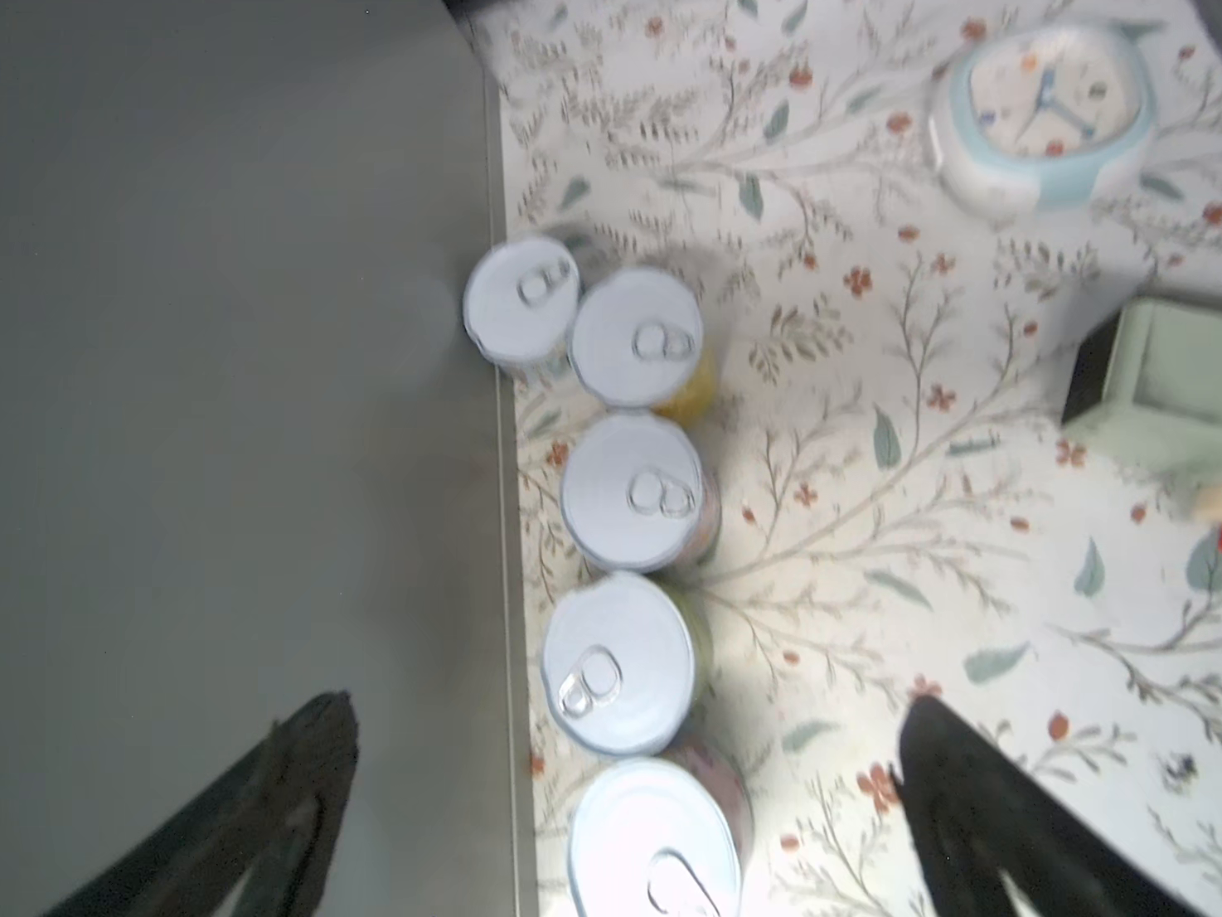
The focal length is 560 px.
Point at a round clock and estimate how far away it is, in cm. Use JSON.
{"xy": [1040, 122], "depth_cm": 30.0}
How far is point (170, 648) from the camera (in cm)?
14.8
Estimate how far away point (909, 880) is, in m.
0.25
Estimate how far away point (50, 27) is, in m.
0.15
